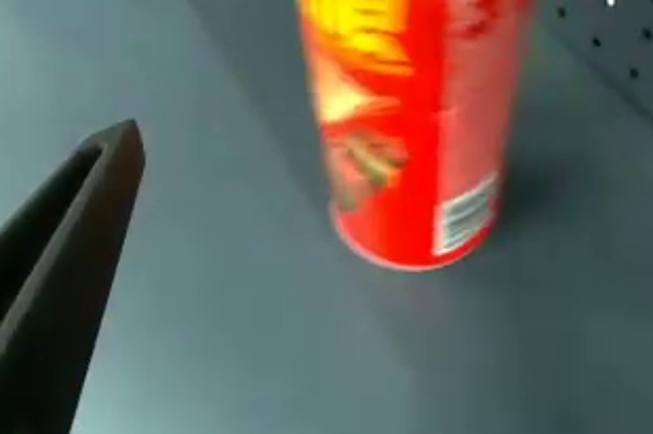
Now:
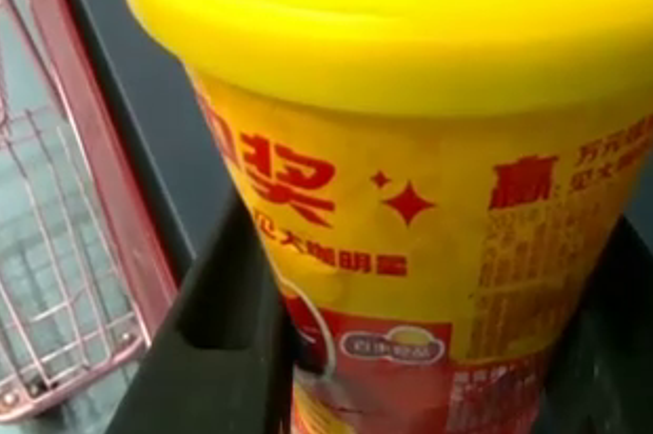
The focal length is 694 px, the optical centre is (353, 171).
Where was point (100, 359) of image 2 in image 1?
hidden
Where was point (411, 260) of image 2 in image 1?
moved
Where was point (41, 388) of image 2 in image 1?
out of view
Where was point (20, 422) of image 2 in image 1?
out of view
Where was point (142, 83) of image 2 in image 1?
out of view
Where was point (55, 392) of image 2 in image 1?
hidden
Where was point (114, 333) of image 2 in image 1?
hidden
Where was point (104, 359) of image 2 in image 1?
hidden
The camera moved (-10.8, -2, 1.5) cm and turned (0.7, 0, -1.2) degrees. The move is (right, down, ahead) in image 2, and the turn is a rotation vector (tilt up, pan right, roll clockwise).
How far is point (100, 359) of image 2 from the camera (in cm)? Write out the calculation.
In image 1: hidden, so can't triangulate
Depth ≈ 124.2 cm
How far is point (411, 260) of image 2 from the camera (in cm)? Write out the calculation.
In image 1: it moved, so can't triangulate
Depth ≈ 7.0 cm
